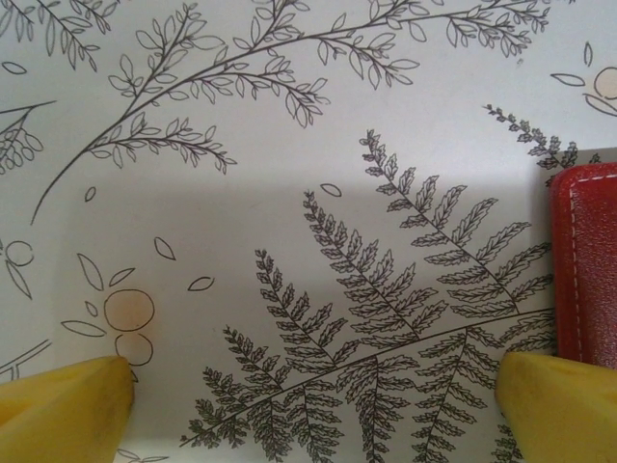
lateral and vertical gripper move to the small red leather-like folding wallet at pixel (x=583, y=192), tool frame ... Right by 57 millimeters, then up by 44 millimeters
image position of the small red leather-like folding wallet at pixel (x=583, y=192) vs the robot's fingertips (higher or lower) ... Higher
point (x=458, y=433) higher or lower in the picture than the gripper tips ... Lower
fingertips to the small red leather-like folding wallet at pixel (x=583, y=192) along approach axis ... 7 millimeters
